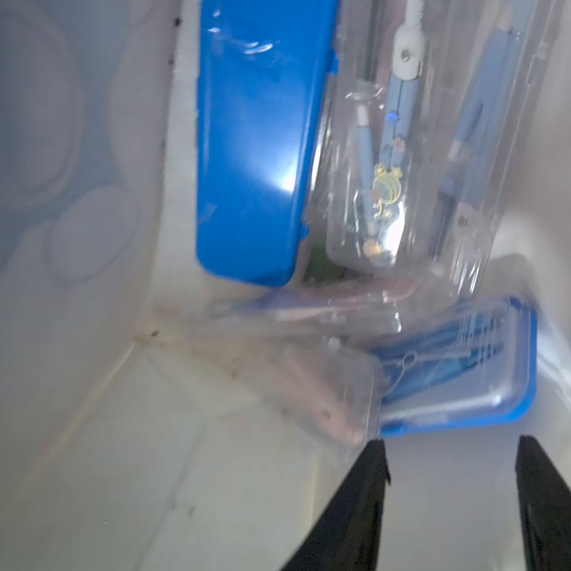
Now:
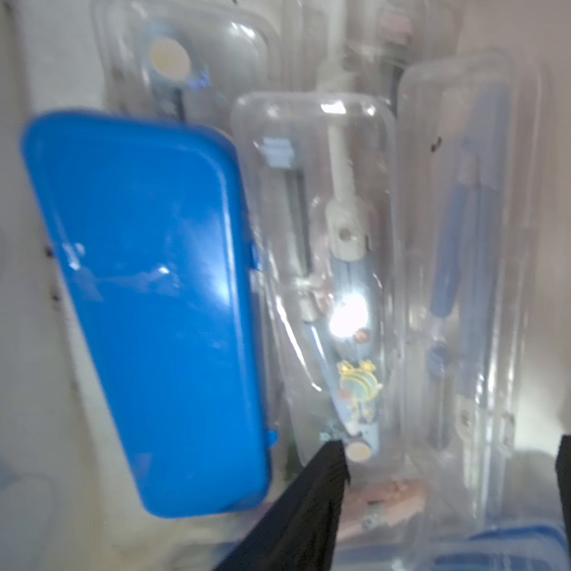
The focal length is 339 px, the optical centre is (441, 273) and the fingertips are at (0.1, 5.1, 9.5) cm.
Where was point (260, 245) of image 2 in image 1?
[341, 51]
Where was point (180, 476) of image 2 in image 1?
[232, 235]
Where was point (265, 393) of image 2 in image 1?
[311, 179]
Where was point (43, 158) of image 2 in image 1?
out of view
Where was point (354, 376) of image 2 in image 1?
[384, 179]
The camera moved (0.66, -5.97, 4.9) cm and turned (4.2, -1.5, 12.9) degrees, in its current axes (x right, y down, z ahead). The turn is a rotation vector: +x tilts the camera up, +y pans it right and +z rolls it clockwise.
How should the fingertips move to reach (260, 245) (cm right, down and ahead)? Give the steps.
In image 1: (341, 51)
Lens distortion: small, but non-square pixels can throw off triangulation
Depth by eye ≈ 11.3 cm
Right of the camera = (x − centre x) × depth ÷ focal length = (260 − 441) × 11.3 ÷ 339 = -6.0 cm
Down from the camera = (y − centre y) × depth ÷ focal length = (245 − 273) × 11.3 ÷ 339 = -0.9 cm
Offset = (right, down, depth) − fingertips = (-6.0, -0.9, 11.3) − (0.1, 5.1, 9.5) = (-6.1, -6.0, 1.8) cm
Between the fingers? no
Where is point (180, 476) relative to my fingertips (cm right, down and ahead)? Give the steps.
In image 1: (232, 235)
Lens distortion: small, but non-square pixels can throw off triangulation
Depth by eye ≈ 13.1 cm
Right of the camera ≈ -10.2 cm
Down from the camera ≈ 7.3 cm
Offset = (right, down, depth) − fingertips = (-10.2, 7.3, 13.1) − (0.1, 5.1, 9.5) = (-10.3, 2.2, 3.6) cm
Between the fingers? no
